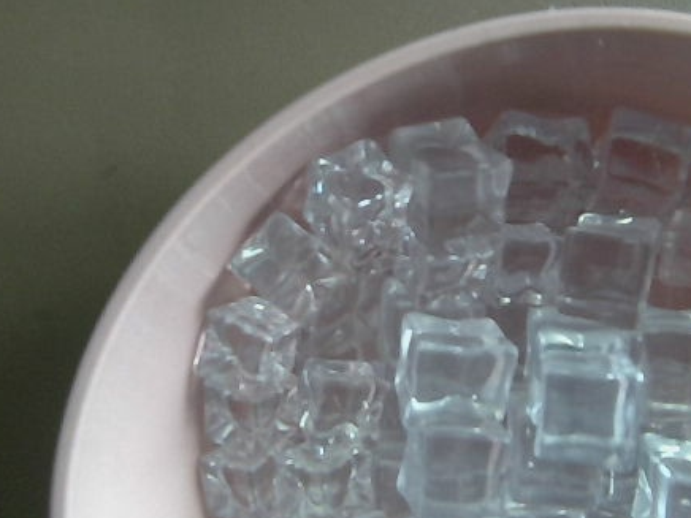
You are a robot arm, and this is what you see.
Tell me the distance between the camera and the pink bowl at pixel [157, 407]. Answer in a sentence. Seen from the camera, the pink bowl at pixel [157, 407] lies at a depth of 17.3 cm.
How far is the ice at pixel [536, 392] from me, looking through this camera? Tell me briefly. The depth of the ice at pixel [536, 392] is 16.8 cm.
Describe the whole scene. A pale pink, bowl-like container, only partly in view, sits against a plain, dark greenish-grey background. Inside it are many transparent cubes that look like ice, some smooth and some with a more rippled surface.
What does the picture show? A pale pink round container holding many clear, ice-like cubes.
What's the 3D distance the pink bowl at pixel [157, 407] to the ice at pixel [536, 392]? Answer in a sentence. The Euclidean distance from the pink bowl at pixel [157, 407] to the ice at pixel [536, 392] measures 8.8 cm.
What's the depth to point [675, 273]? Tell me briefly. Point [675, 273] is at a depth of 17.8 cm.
